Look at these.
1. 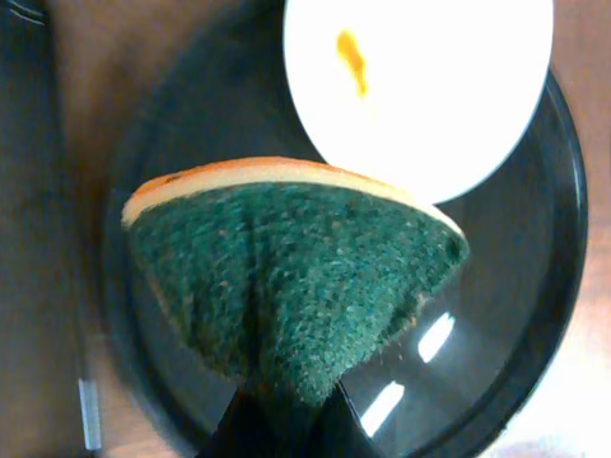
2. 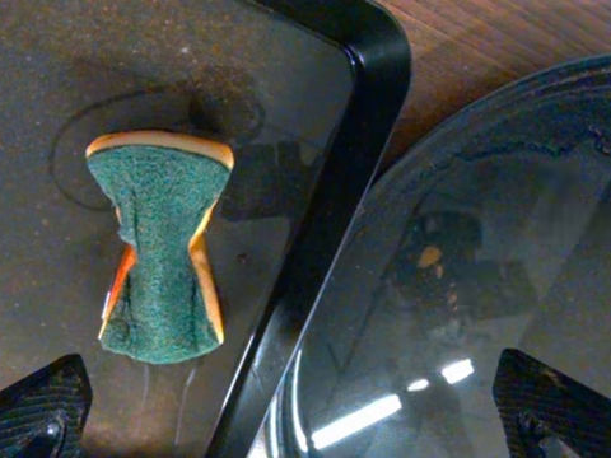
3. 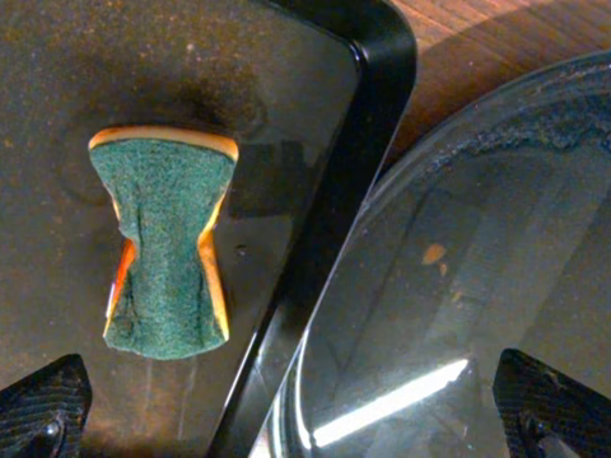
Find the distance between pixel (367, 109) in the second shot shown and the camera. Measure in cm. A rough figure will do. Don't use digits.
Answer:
nineteen centimetres
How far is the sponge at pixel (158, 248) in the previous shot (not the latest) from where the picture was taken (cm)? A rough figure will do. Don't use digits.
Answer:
sixteen centimetres
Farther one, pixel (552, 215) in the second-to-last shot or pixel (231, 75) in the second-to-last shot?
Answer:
pixel (552, 215) in the second-to-last shot
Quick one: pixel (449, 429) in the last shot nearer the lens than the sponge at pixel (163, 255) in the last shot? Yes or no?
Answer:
no
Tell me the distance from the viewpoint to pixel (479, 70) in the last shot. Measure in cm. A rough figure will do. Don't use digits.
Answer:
twenty centimetres
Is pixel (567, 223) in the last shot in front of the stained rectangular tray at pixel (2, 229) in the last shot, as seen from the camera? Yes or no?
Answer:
no
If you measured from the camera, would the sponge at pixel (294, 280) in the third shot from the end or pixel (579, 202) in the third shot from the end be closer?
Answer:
the sponge at pixel (294, 280) in the third shot from the end
